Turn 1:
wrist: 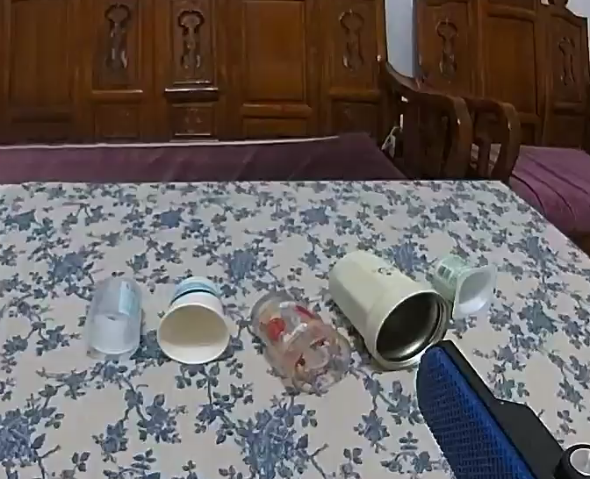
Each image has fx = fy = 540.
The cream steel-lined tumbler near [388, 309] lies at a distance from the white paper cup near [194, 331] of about 0.192 m.
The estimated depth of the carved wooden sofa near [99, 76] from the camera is 1.480 m.
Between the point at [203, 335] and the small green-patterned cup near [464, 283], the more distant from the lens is the small green-patterned cup near [464, 283].
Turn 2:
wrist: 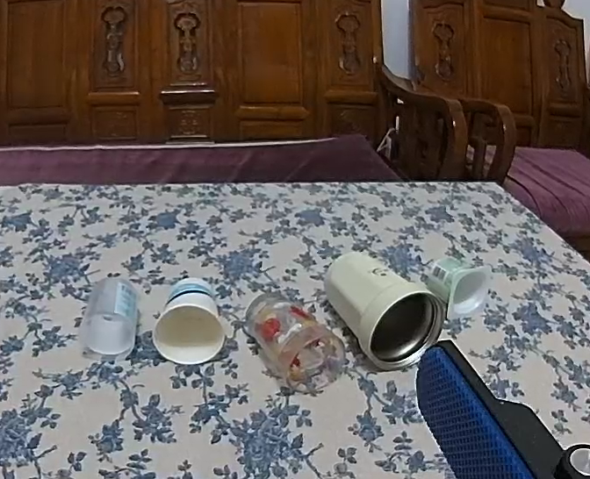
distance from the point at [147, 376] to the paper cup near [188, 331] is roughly 0.062 m
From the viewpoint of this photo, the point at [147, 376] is 0.517 m away.
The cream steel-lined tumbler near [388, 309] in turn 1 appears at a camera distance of 0.516 m.
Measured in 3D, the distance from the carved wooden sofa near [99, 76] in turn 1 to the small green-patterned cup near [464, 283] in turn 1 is 1.277 m.
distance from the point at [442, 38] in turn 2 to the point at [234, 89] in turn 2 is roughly 0.699 m
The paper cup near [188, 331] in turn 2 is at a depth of 0.531 m.
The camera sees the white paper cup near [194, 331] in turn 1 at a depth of 0.531 m.
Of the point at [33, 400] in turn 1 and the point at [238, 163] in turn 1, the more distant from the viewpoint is the point at [238, 163] in turn 1.
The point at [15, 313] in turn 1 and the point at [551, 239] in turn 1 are 0.817 m apart.
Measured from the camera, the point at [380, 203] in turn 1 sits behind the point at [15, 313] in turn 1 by 0.364 m.
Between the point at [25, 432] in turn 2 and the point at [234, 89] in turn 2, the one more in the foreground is the point at [25, 432] in turn 2.
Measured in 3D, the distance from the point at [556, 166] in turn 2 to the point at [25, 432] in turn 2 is 1.534 m.
